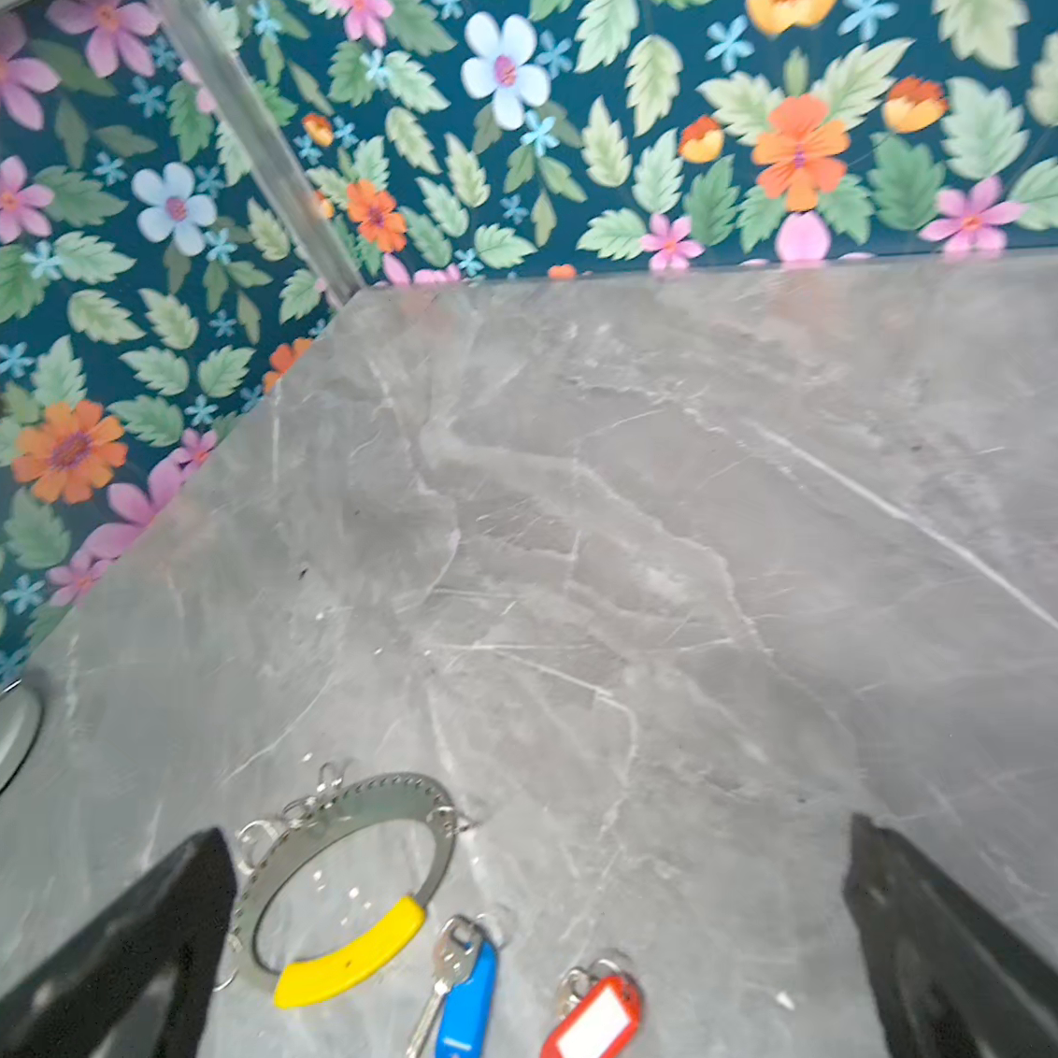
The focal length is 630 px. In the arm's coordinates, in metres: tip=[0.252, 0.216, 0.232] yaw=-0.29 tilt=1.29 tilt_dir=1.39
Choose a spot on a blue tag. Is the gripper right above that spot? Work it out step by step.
Blue tag: at (464, 1003)
Where the gripper would land: (745, 1057)
Gap right in the image ≈ -0.116 m
Gap up in the image ≈ 0.023 m
Image right, in the arm's axes = (cos(yaw), sin(yaw)) = (cos(-0.29), sin(-0.29)) = (0.958, -0.286)
Image up, in the arm's axes = (-sin(yaw), cos(yaw)) = (0.286, 0.958)
Move = gap right * image right + gap up * image up = -0.116 * (0.958, -0.286) + 0.023 * (0.286, 0.958) = (-0.105, 0.055) m
Goal = tip + move = (0.252, 0.216) + (-0.105, 0.055) = (0.147, 0.271) m
Length of the move = sqrt((-0.105)^2 + 0.055^2) = 0.119 m
Lined up (within 0.02 m)? 0.119 >= 0.02, so no
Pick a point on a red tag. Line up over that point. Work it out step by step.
Red tag: at (591, 1028)
Where the gripper would land: (745, 1057)
Gap right in the image ≈ -0.059 m
Gap up in the image ≈ 0.011 m
Image right, in the arm's axes = (cos(yaw), sin(yaw)) = (cos(-0.29), sin(-0.29)) = (0.958, -0.286)
Image up, in the arm's axes = (-sin(yaw), cos(yaw)) = (0.286, 0.958)
Move = gap right * image right + gap up * image up = -0.059 * (0.958, -0.286) + 0.011 * (0.286, 0.958) = (-0.053, 0.027) m
Goal = tip + move = (0.252, 0.216) + (-0.053, 0.027) = (0.199, 0.243) m
Length of the move = sqrt((-0.053)^2 + 0.027^2) = 0.059 m
Lined up before the move (within 0.02 m)? 0.059 >= 0.02, so no
